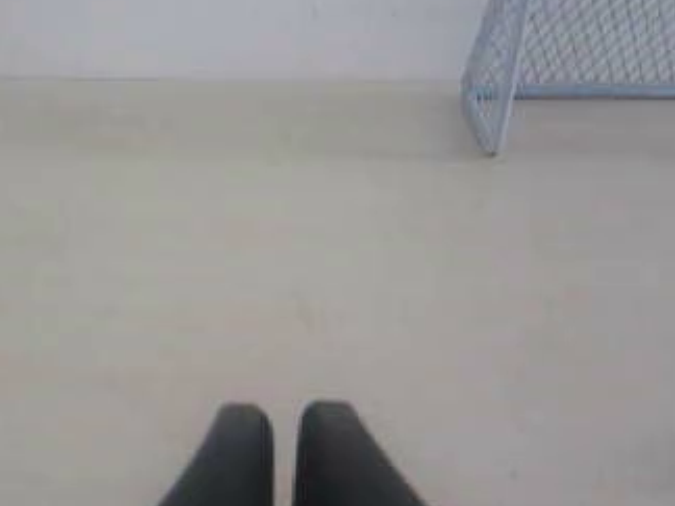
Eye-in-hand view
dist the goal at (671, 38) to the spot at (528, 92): 96mm
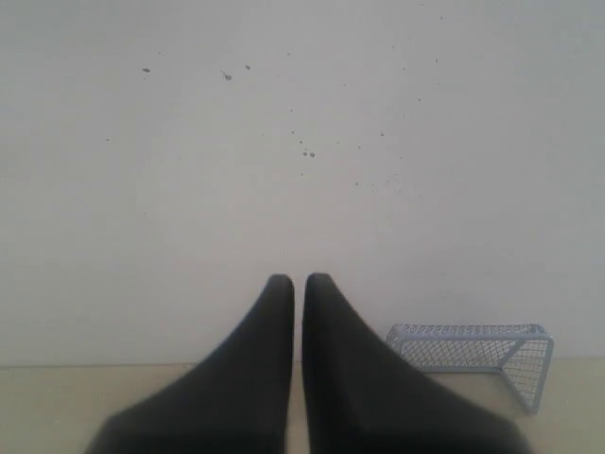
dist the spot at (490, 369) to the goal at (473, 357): 31mm
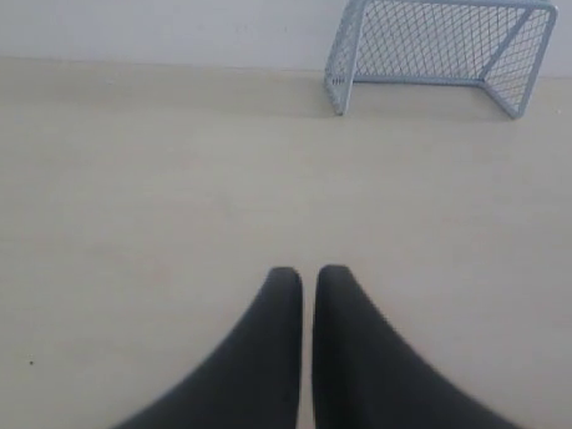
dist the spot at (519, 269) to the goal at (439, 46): 330mm
